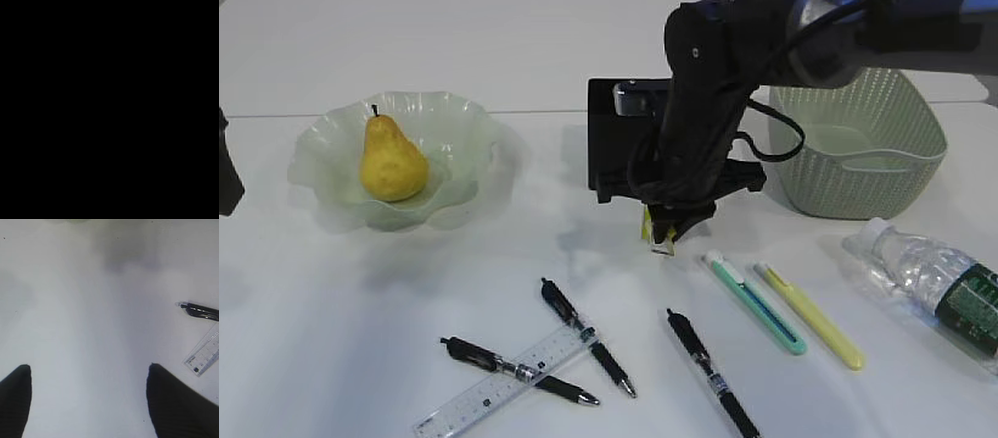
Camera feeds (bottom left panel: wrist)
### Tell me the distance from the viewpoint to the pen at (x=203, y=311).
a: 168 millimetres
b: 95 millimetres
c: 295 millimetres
c

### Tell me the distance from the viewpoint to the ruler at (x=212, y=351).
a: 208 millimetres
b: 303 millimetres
b

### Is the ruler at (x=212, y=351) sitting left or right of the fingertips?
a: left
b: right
b

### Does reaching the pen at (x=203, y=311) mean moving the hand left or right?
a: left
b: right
b

